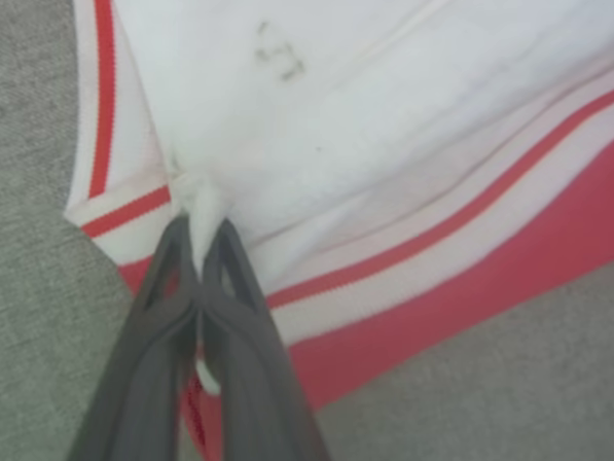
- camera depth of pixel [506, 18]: 107 millimeters
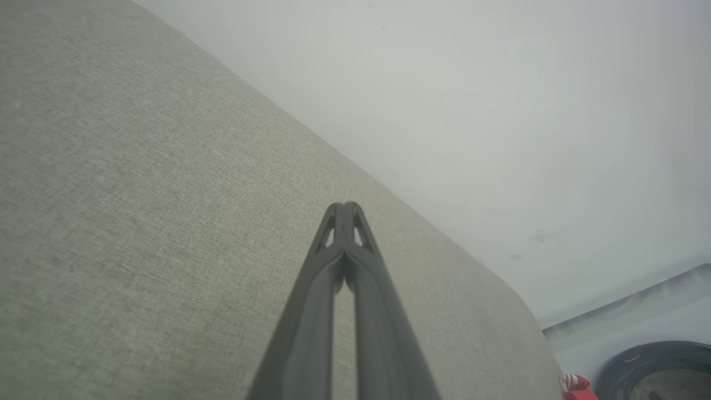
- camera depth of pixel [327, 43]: 502 millimeters
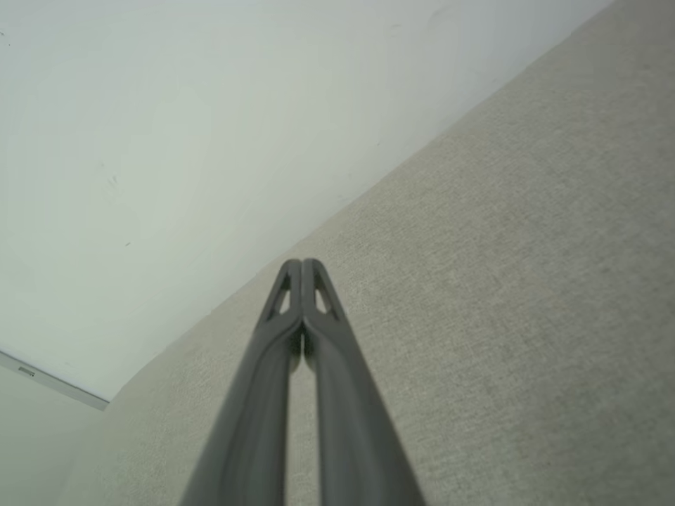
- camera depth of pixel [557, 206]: 222 millimeters
